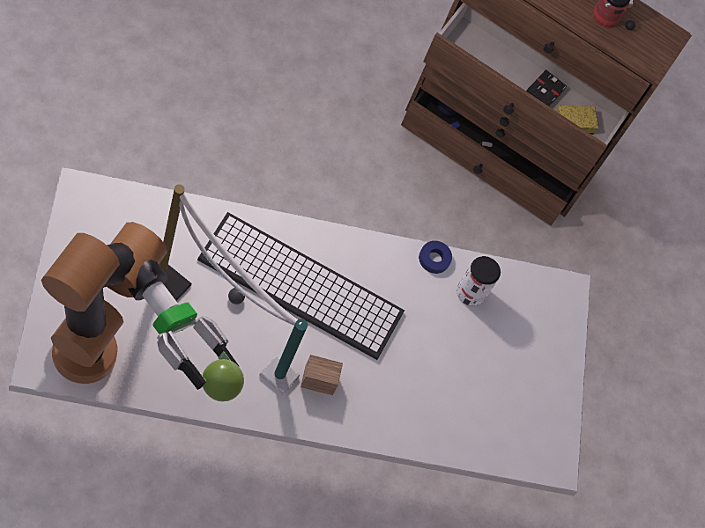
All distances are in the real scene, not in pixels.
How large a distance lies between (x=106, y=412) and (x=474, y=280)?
47.55 inches

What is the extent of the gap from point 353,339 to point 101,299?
1.981 feet

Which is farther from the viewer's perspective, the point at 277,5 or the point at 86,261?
the point at 277,5

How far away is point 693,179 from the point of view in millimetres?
4707

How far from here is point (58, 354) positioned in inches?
123.08

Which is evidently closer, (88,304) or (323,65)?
(88,304)

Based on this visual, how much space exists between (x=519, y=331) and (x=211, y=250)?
0.687 metres

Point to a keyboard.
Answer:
(306,286)

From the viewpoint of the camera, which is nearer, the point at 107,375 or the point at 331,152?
the point at 107,375

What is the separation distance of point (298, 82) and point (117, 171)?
0.610 metres

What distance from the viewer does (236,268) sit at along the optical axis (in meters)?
2.990

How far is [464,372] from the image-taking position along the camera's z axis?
10.909ft

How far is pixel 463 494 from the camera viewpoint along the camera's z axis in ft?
13.563

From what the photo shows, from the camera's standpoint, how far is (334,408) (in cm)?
323.2

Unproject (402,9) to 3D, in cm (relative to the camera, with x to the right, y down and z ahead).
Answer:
(15.1, -77.3, 476.0)

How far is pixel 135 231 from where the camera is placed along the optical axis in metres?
2.957

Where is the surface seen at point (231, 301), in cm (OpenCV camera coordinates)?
(-25.2, 7.8, 326.8)

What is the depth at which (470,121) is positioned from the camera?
461.7cm
